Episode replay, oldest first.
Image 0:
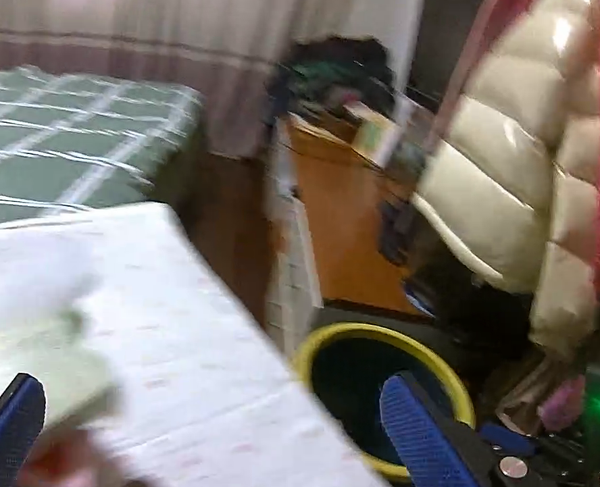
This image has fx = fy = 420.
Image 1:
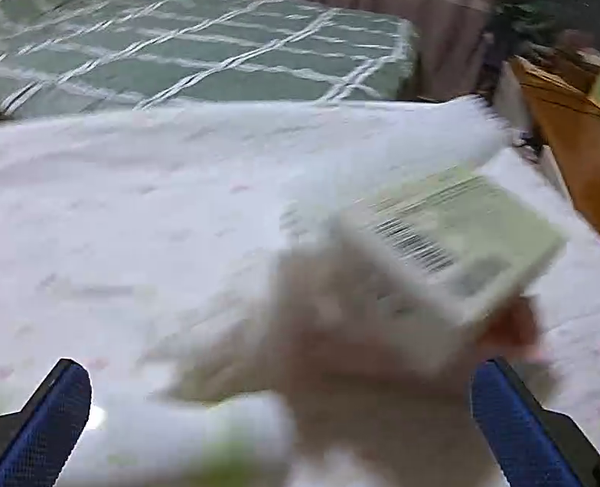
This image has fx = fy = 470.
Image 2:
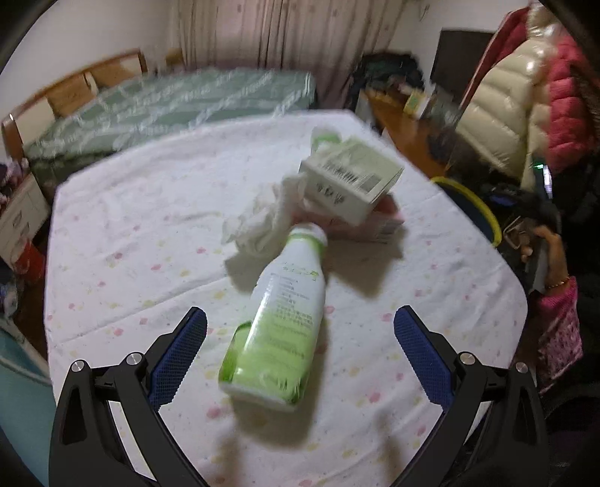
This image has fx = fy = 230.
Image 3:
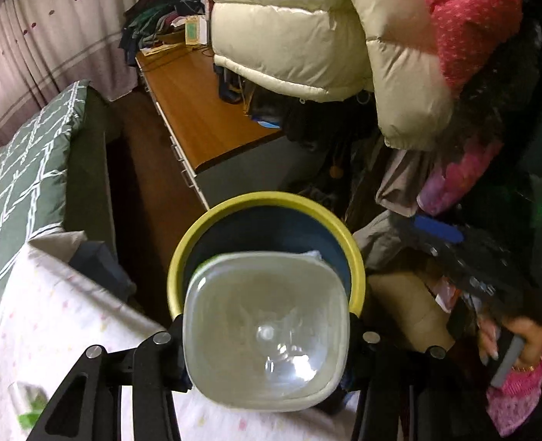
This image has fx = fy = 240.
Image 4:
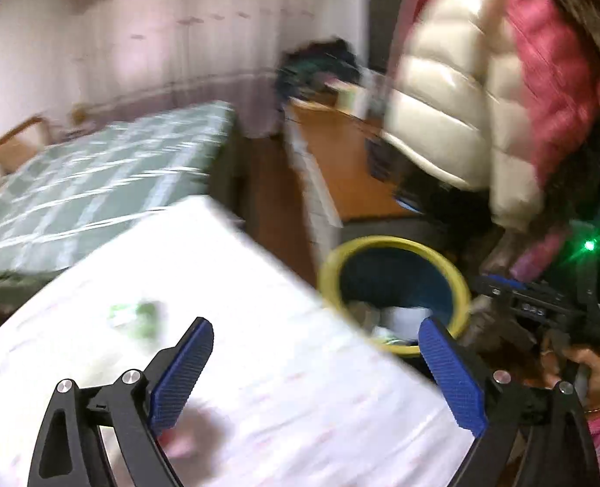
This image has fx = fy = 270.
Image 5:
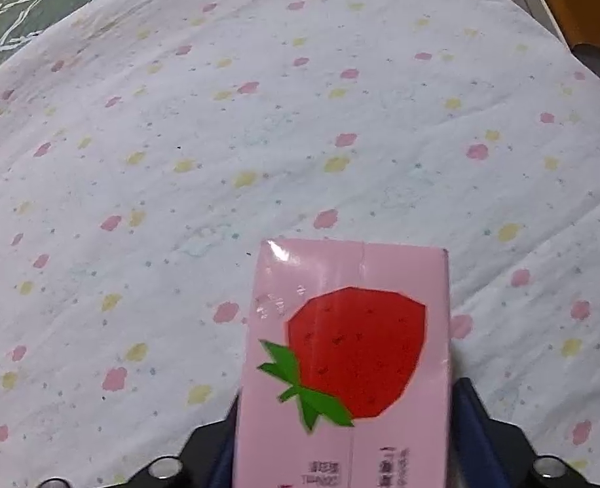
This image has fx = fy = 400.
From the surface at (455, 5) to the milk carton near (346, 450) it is 235mm.
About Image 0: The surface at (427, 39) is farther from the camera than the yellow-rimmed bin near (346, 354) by 1025mm.
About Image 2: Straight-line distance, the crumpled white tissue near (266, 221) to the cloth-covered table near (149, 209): 167mm.
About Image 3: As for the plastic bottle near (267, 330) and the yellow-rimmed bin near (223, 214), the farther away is the yellow-rimmed bin.
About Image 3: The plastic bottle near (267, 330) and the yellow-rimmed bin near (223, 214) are 240mm apart.
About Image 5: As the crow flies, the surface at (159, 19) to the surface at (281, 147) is 139mm.
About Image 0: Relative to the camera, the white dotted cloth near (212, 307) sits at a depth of 408mm.
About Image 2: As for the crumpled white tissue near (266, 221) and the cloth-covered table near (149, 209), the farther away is the cloth-covered table.
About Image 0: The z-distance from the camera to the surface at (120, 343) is 329mm.
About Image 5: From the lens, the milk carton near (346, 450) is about 77mm away.
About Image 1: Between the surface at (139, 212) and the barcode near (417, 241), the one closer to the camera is the barcode near (417, 241).
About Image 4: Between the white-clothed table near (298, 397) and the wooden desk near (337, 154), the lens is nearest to the white-clothed table.
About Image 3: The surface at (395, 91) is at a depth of 177mm.
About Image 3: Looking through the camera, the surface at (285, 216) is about 333mm away.
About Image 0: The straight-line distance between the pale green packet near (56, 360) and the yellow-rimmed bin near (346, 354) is 398mm.
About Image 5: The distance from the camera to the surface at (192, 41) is 203mm.
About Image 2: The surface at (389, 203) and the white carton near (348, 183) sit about 76mm from each other.
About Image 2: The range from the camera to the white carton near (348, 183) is 186mm.
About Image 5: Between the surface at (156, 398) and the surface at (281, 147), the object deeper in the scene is the surface at (281, 147).
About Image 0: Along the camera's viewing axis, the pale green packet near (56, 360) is 209mm out.
